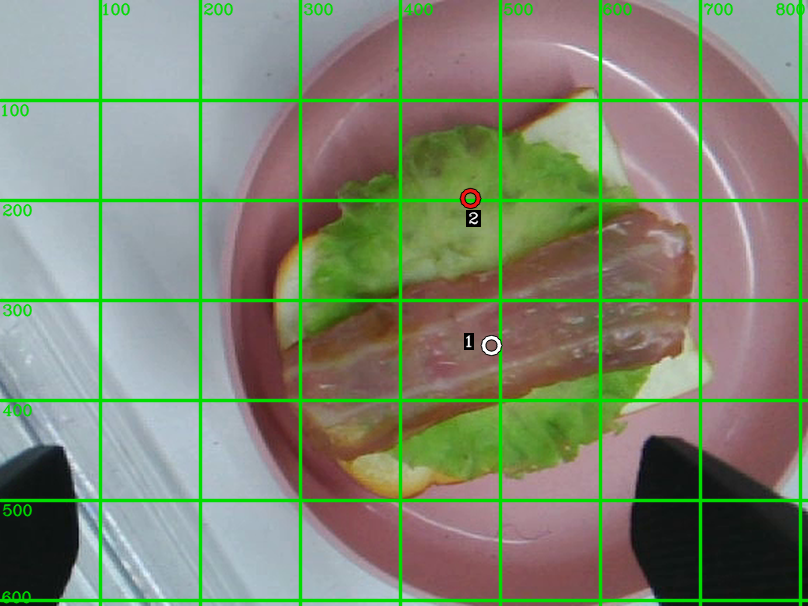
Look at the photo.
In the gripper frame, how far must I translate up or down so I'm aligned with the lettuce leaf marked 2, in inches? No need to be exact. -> Jog 1 inch up.
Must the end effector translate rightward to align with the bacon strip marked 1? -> Yes.
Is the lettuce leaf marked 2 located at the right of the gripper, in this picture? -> Yes.
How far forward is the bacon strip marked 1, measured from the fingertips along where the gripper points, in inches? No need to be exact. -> Roughly 4 inches ahead of the tips.
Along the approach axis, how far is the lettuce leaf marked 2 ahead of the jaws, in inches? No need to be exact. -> Something like 5 inches.
